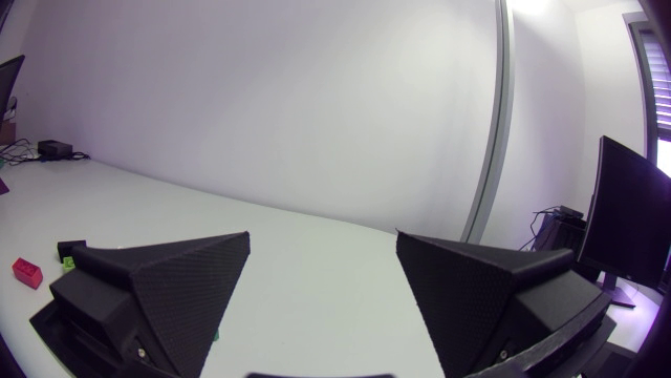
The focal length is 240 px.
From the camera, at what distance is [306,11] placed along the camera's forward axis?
2.230 feet

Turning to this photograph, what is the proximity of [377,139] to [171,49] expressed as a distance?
2.725 feet

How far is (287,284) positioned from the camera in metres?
0.384

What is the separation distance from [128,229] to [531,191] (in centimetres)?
157.0

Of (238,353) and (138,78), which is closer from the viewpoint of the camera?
(238,353)

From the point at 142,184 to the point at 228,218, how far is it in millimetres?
375

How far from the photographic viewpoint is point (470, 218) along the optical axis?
25.34 inches

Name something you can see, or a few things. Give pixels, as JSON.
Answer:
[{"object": "black brick", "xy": [68, 249]}]

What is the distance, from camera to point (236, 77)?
0.705 metres

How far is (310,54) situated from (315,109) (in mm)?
192

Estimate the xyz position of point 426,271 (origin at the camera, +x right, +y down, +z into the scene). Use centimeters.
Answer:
(3.8, 3.6, 8.1)

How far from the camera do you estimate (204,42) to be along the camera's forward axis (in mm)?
665

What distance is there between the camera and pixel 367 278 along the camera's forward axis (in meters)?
0.458

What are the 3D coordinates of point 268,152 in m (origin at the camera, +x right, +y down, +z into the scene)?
(-0.188, -0.078, 0.762)

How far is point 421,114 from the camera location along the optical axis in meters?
0.786

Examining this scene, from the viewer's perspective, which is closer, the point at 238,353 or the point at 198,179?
the point at 238,353

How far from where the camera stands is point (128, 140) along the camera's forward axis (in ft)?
2.278

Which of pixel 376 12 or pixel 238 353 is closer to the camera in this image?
pixel 238 353
